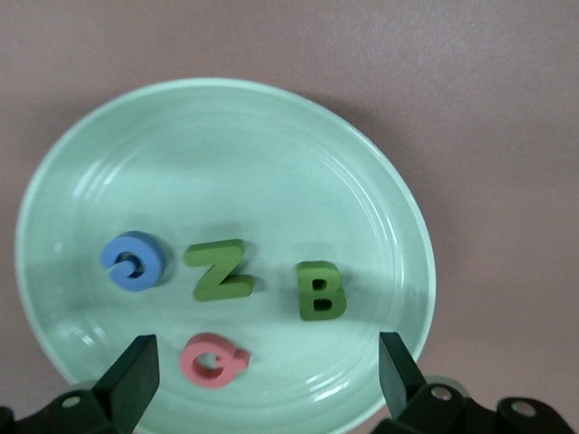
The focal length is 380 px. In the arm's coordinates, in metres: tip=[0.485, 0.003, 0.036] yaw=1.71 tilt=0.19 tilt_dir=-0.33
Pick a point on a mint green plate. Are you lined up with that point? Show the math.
Mint green plate: pixel (188, 162)
Where the gripper would land: (278, 295)
Offset right in the image ≈ -0.041 m
Offset up in the image ≈ 0.071 m
Image right, in the arm's axes = (cos(yaw), sin(yaw)) = (cos(1.71), sin(1.71)) = (-0.139, 0.990)
Image up, in the arm's axes = (-sin(yaw), cos(yaw)) = (-0.990, -0.139)
Move = offset right × image right + offset up × image up = -0.041 × (-0.139, 0.990) + 0.071 × (-0.990, -0.139) = (-0.065, -0.050) m
New position = tip + move = (0.485, 0.003) + (-0.065, -0.050) = (0.420, -0.047) m
Length of the move = √((-0.065)² + (-0.050)²) = 0.082 m
Lined up (within 0.02 m)? 0.082 ≥ 0.02, so no
